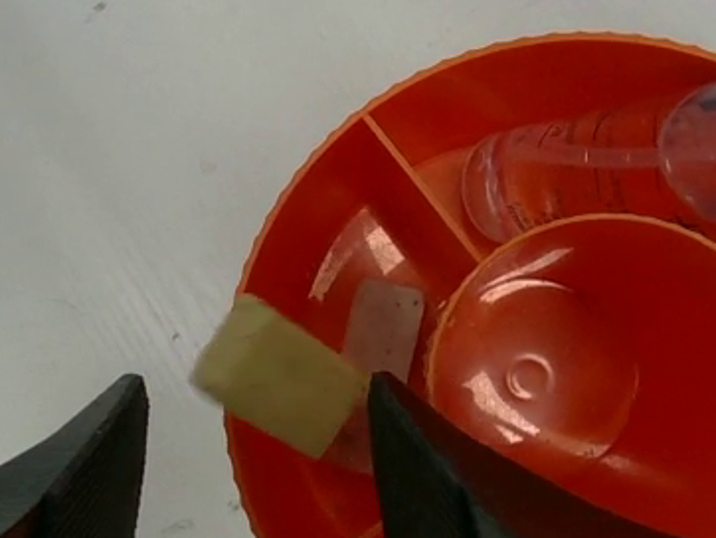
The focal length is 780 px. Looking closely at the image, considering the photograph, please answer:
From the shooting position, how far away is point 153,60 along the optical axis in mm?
280

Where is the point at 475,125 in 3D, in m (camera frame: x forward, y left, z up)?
(0.194, -0.028, 0.035)

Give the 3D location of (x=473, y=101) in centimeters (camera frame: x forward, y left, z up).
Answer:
(18.6, -2.6, 3.9)

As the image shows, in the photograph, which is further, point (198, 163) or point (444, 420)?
point (198, 163)

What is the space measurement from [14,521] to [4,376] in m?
0.22

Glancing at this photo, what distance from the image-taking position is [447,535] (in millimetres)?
84

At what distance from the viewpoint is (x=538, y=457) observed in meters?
0.20

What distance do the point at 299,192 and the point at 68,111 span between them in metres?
0.15

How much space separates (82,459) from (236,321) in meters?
0.07

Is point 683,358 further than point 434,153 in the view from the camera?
No

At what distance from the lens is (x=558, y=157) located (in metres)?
0.18

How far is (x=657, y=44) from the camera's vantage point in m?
0.17

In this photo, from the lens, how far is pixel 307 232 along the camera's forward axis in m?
0.19

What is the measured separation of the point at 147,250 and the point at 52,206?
4.2 centimetres

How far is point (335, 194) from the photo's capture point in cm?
19.1

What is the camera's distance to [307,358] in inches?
6.62

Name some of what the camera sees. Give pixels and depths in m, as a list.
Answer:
- tan cube (283, 376): 0.166 m
- blue-capped bottle (645, 159): 0.166 m

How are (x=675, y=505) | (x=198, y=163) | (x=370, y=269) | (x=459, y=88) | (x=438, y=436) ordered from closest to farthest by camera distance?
(x=438, y=436) < (x=675, y=505) < (x=459, y=88) < (x=370, y=269) < (x=198, y=163)
